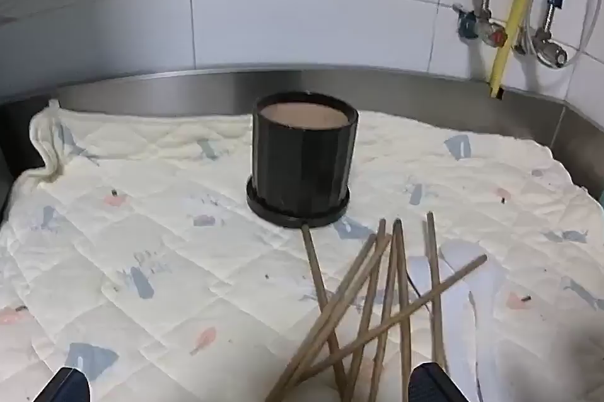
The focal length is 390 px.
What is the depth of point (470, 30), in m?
0.417
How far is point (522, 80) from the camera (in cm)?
47.9
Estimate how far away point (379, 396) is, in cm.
25.4
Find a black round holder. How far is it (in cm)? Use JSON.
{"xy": [304, 134], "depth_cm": 32.3}
